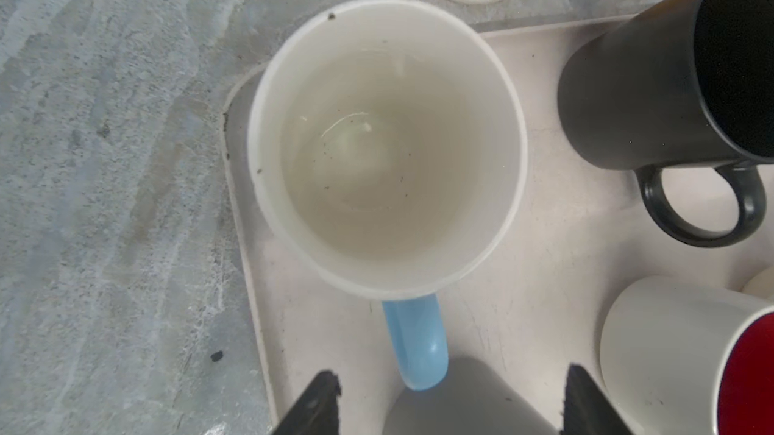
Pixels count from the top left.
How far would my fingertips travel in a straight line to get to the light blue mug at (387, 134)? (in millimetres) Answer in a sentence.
The Euclidean distance from the gripper fingertips to the light blue mug at (387, 134) is 146 mm.
